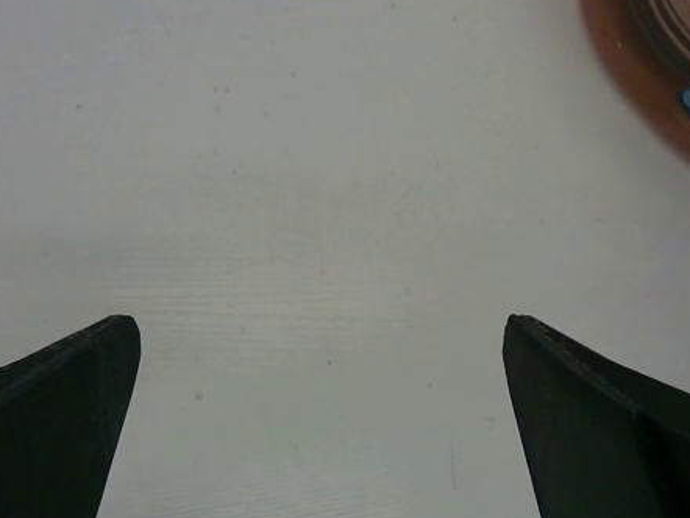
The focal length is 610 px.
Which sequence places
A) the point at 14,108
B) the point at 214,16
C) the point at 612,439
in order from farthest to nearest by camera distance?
the point at 214,16 → the point at 14,108 → the point at 612,439

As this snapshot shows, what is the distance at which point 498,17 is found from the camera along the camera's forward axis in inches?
20.34

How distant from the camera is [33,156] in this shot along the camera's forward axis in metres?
0.347

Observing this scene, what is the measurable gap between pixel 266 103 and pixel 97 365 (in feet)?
1.032

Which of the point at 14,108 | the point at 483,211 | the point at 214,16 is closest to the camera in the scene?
the point at 14,108

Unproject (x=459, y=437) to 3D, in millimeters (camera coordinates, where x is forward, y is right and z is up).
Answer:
(419, 79, -123)

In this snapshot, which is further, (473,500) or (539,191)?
(539,191)

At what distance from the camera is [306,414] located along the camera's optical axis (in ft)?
1.245

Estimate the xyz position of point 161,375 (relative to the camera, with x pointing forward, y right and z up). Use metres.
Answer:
(0.350, -0.106, -0.067)

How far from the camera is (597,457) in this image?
0.097m

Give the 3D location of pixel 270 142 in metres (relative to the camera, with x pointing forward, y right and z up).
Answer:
(0.409, -0.050, 0.078)

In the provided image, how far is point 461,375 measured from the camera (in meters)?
0.430

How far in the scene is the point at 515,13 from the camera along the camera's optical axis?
527 mm

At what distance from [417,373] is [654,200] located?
29.6 cm

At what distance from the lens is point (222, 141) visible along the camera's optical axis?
39.5 centimetres

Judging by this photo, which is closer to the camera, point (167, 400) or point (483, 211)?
point (167, 400)

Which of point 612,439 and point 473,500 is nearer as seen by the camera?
point 612,439

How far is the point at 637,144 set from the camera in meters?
0.555

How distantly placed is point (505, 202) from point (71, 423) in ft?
1.349

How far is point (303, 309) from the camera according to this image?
0.394m

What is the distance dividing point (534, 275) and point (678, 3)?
25.5 centimetres

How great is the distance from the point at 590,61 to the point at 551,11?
0.189ft

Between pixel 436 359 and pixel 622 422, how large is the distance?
1.120ft
